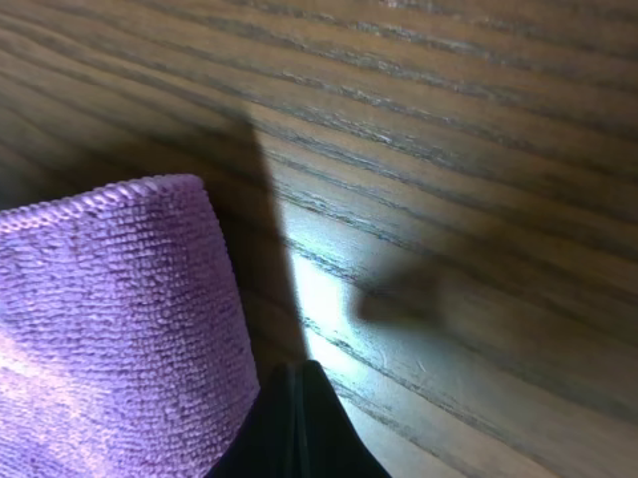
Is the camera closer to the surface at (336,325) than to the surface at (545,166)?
No
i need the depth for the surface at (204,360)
Its depth is about 102 millimeters.
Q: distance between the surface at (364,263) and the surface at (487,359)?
Roughly 34 millimeters.
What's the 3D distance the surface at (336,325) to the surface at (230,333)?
The distance is about 27 millimeters.
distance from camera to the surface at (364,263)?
It's about 104 millimeters away.
